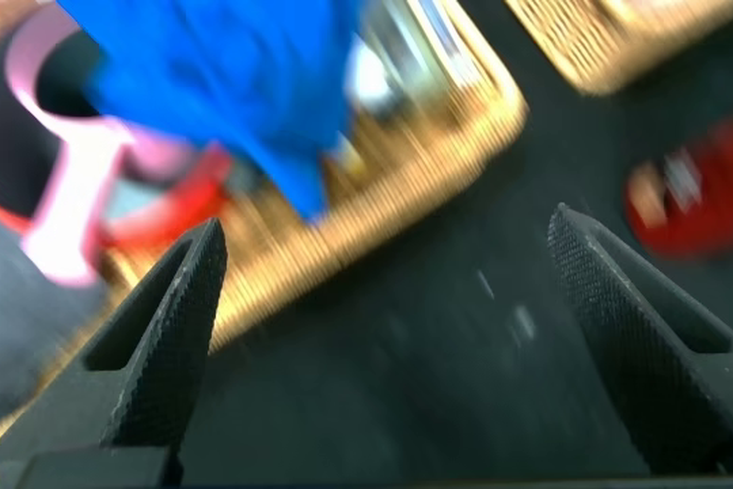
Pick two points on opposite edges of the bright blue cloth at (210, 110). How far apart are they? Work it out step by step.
Actual size ~ 12.3 cm
Opposite edges: (98, 110), (348, 110)
Size in pixels = 348 - 98 = 250 px
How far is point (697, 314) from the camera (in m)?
0.08
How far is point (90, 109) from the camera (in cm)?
27.2
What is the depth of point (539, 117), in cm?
31.5
